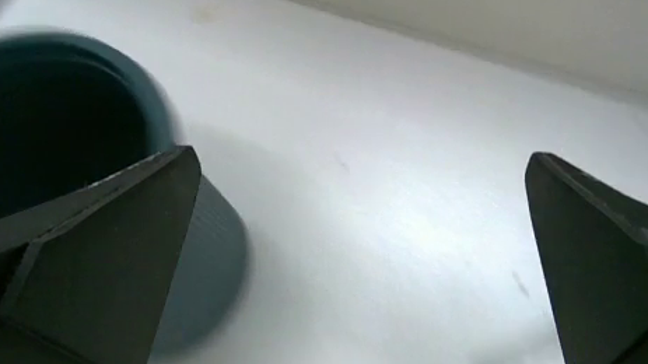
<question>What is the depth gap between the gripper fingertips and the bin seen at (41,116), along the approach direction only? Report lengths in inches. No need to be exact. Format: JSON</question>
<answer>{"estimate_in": 7}</answer>
